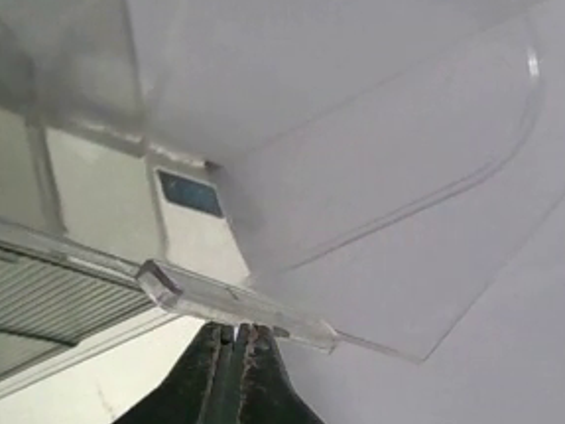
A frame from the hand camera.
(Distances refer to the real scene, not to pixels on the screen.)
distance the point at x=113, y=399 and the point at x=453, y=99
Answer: 0.442 metres.
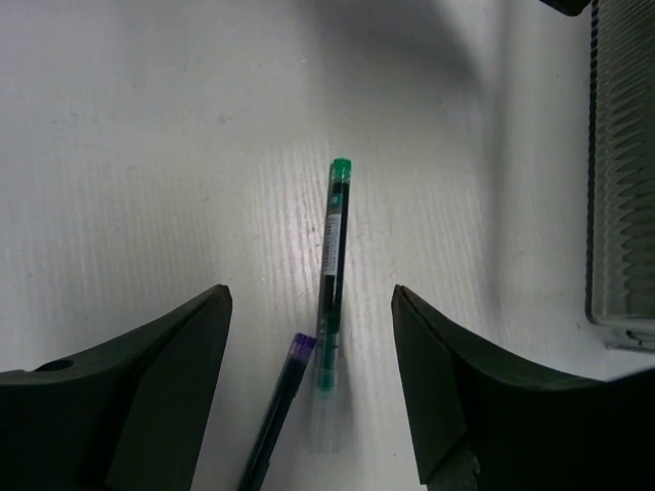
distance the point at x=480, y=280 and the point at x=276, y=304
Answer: 0.109 metres.
